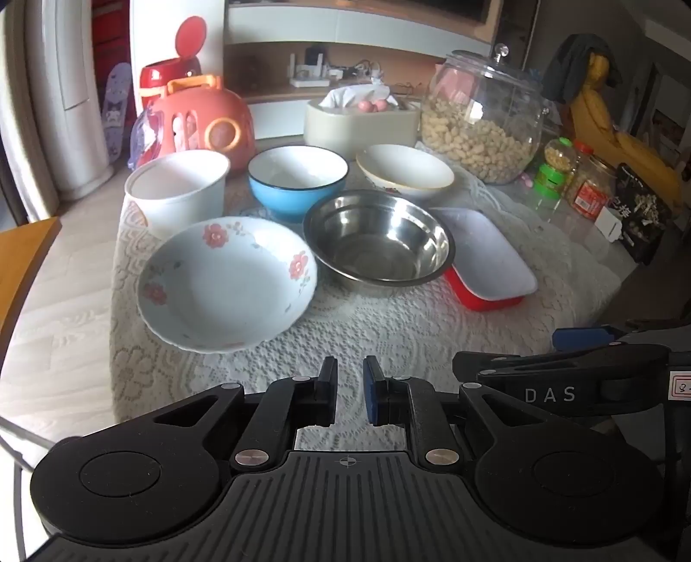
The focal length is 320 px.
In the comparison between point x=279, y=20 and point x=560, y=238, the closer to the camera is point x=560, y=238.
Looking through the camera, point x=182, y=167 is about 390 mm away.
Of point x=560, y=255 and point x=521, y=164, the one sitting further away is point x=521, y=164.
The distance between the lens and point x=335, y=125 is 491 mm.
